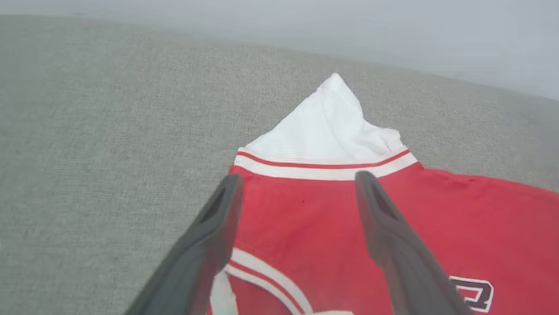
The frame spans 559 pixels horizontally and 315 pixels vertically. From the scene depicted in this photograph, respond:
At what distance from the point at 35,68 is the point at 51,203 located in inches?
6.35

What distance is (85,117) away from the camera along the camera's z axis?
26.0 centimetres

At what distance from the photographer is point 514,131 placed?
13.41 inches

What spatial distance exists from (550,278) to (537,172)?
0.136 m

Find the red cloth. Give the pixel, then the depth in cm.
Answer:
(465,216), 24.5 cm

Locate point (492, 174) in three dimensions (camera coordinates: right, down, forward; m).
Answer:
(0.233, 0.018, 0.284)

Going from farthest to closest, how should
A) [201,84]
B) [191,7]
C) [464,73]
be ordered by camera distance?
1. [464,73]
2. [191,7]
3. [201,84]

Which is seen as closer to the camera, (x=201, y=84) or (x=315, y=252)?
(x=315, y=252)

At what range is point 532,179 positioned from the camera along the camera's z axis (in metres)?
0.290

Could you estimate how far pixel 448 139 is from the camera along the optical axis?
0.307 m

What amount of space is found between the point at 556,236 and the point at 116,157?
414 mm

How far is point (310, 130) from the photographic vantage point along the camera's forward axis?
265mm

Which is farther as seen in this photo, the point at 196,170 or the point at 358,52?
the point at 358,52

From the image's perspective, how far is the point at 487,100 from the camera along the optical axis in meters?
0.378

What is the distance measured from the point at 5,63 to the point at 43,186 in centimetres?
16.4

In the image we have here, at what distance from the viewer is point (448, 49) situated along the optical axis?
535 millimetres

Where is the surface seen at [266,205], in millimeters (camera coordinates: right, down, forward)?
(-10, 38, 228)

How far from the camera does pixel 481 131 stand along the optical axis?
0.326 m
